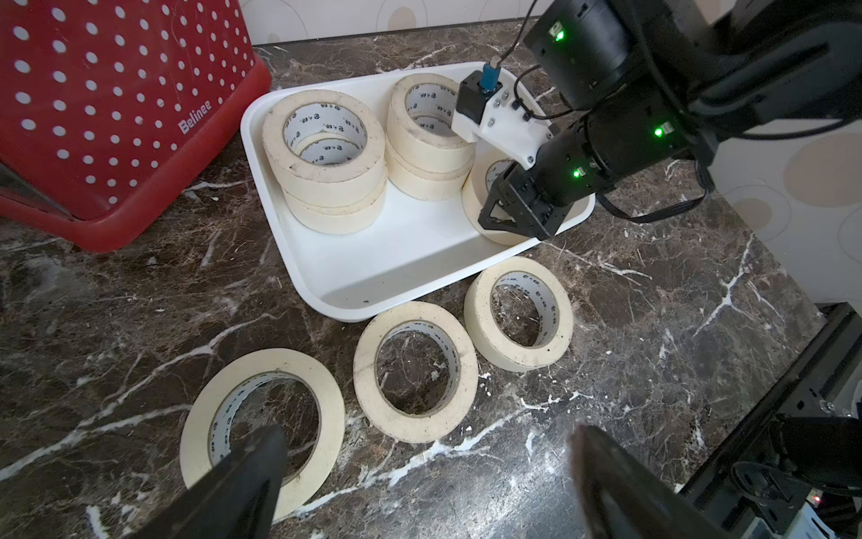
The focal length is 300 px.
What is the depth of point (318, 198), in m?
0.294
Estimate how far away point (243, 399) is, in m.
0.265
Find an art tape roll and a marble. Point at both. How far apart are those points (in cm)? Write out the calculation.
Art tape roll: at (420, 317), depth ~ 29.3 cm
Marble: at (124, 326), depth ~ 26.9 cm
Difference in the image plane ~ 26.5 cm
Depth difference = 29.3 - 26.9 = 2.4 cm
Total distance = sqrt(difference in the image plane**2 + depth difference**2) = sqrt(26.5**2 + 2.4**2) = 26.6 cm
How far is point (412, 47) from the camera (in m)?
0.507
